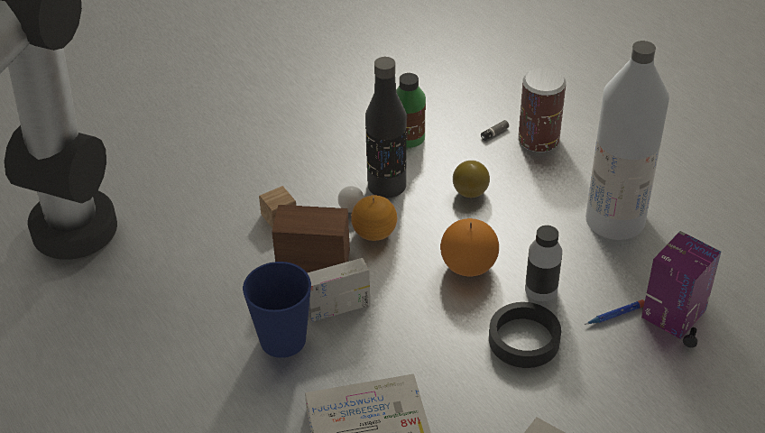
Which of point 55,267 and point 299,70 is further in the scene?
point 299,70

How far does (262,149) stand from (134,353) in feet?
1.443

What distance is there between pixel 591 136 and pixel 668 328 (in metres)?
0.415

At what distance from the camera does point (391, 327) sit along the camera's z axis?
1.618m

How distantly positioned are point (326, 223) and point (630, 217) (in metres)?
0.437

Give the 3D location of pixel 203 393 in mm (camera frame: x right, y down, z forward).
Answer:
(-232, 230, 1541)

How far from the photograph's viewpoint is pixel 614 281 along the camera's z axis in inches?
65.81

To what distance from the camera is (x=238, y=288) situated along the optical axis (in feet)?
5.493

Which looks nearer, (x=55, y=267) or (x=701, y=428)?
(x=701, y=428)

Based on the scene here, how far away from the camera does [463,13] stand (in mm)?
2155

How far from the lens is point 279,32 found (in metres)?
2.123

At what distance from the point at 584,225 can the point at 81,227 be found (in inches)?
28.92

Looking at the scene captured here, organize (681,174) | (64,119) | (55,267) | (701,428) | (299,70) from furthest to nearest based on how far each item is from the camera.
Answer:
(299,70) > (681,174) > (55,267) > (64,119) > (701,428)

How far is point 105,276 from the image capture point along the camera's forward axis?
1.695 m

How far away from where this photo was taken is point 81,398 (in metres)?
1.539

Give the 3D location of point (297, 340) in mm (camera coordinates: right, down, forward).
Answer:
(-112, 164, 1564)

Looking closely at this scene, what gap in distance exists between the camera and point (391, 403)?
1481mm

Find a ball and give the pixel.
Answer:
(349,198)
